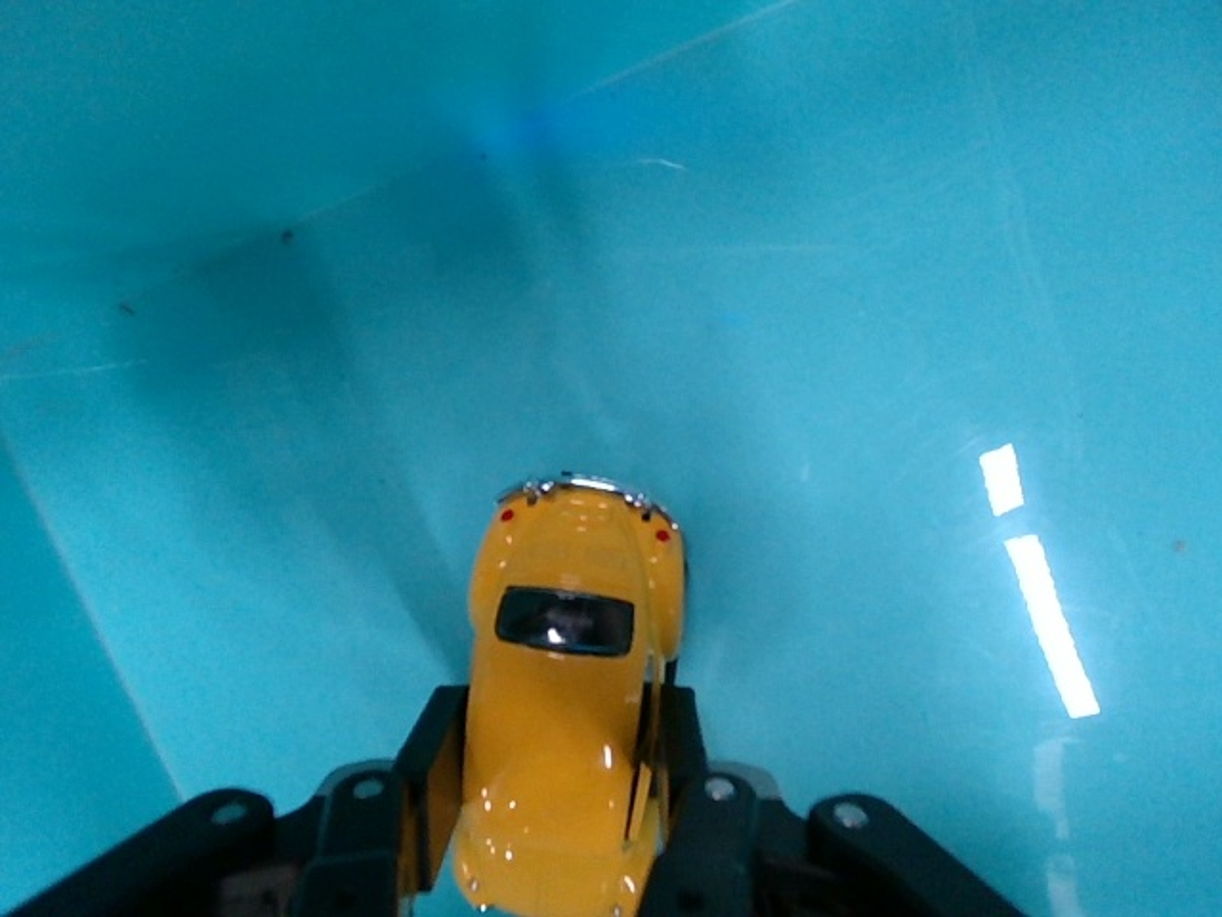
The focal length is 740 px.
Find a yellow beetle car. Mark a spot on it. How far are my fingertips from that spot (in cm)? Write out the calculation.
Where the fingertips would meet: at (567, 730), depth: about 16.4 cm
Yellow beetle car: at (579, 564), depth: about 14.6 cm
Ahead = object depth - fingertip depth = 14.6 - 16.4 = -1.8 cm
Right of the fingertips: about 0.4 cm
Down from the fingertips: about -3.9 cm
Total distance = sqrt(ahead^2 + right^2 + down^2) = sqrt((-1.8)^2 + 0.4^2 + (-3.9)^2) = 4.3 cm
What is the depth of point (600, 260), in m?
0.157
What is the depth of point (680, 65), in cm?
14.7
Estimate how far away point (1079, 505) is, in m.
0.151
